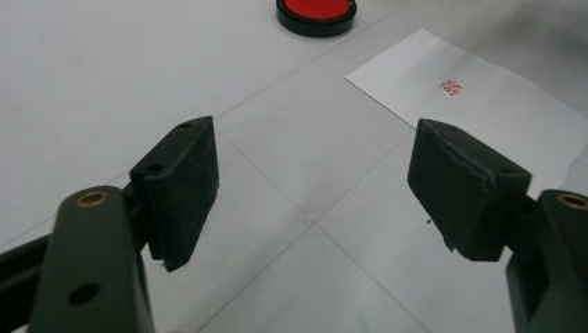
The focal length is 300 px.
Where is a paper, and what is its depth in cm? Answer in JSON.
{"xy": [425, 79], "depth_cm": 22.6}
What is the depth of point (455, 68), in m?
0.236
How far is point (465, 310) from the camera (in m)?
0.138
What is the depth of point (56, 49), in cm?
22.1
